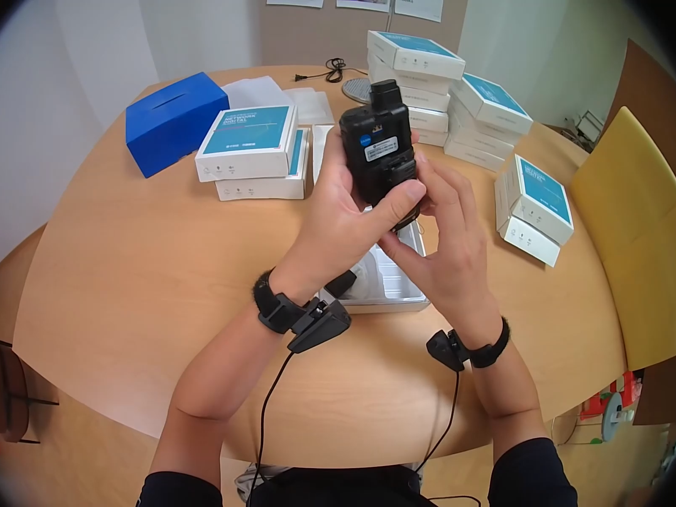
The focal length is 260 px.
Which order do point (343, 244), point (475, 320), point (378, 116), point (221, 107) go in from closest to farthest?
point (378, 116)
point (343, 244)
point (475, 320)
point (221, 107)

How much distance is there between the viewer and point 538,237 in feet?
1.502

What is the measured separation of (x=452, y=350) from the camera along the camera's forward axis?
0.930 ft

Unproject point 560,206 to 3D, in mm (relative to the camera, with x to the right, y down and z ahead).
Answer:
(524, -116, 435)

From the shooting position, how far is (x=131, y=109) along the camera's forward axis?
468 millimetres

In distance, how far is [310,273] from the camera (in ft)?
0.703

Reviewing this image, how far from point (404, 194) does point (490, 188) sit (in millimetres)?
536

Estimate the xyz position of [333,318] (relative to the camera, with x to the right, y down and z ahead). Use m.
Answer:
(-0.004, 0.062, 0.245)

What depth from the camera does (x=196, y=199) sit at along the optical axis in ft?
1.586

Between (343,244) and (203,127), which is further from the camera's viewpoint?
(203,127)

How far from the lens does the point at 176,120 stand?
1.489 ft

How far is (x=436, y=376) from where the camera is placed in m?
0.363

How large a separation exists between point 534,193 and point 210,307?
676mm

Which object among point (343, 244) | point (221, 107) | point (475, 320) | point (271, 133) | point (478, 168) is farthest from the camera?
point (478, 168)

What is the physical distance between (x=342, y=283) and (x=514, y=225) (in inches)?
15.50

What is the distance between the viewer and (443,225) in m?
0.200

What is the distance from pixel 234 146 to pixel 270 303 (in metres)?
0.332

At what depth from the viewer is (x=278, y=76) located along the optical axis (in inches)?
30.08

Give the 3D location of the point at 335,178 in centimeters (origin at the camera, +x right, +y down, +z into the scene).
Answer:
(-0.2, -5.8, 19.6)

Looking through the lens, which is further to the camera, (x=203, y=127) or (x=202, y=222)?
(x=203, y=127)

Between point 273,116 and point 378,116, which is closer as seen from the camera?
point 378,116

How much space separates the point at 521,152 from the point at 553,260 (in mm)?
748

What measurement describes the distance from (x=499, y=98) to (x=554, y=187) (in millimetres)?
257
